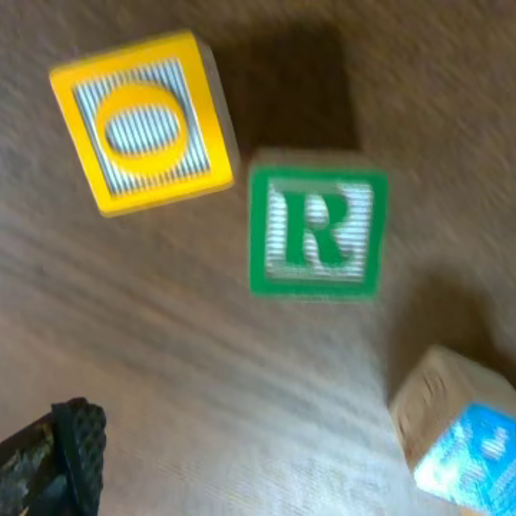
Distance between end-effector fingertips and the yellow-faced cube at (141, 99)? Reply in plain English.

Right now, the yellow-faced cube at (141, 99) is 7.2 cm from the gripper tips.

